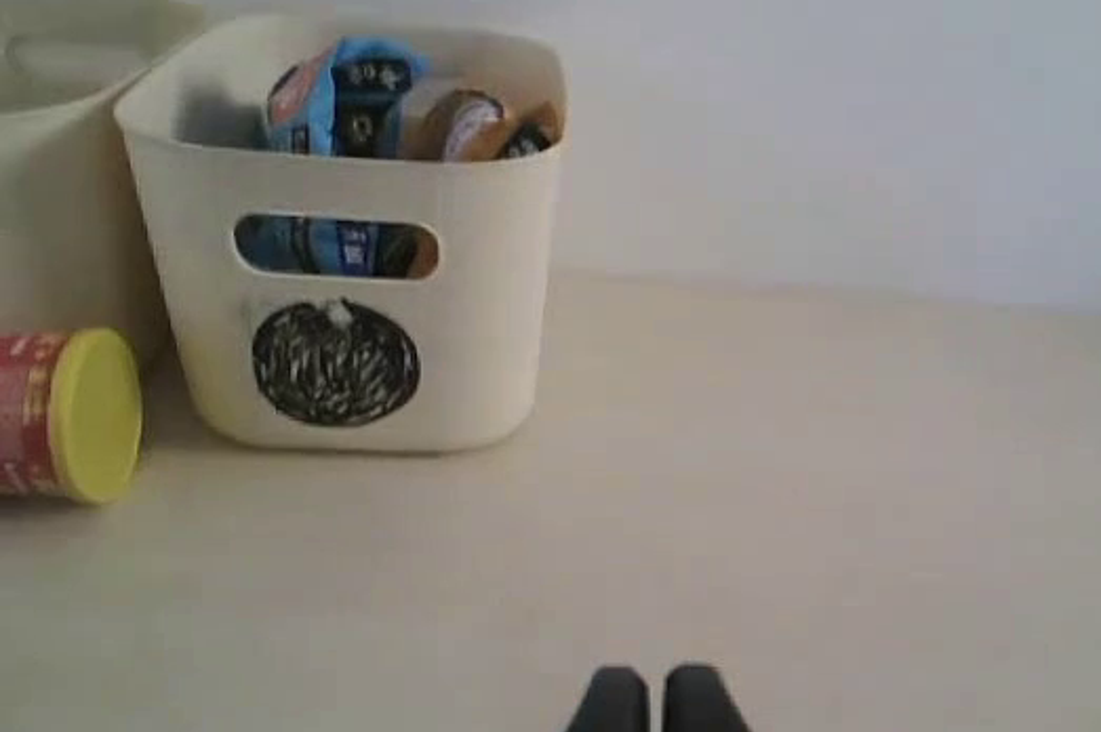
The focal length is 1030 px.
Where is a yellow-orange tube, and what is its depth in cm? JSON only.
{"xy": [64, 413], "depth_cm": 39.5}
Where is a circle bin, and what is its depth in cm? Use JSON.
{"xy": [348, 240], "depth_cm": 45.6}
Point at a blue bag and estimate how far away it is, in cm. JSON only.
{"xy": [348, 95], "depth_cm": 51.1}
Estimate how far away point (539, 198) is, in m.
0.432
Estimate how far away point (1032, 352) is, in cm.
65.4
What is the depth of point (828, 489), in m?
0.497
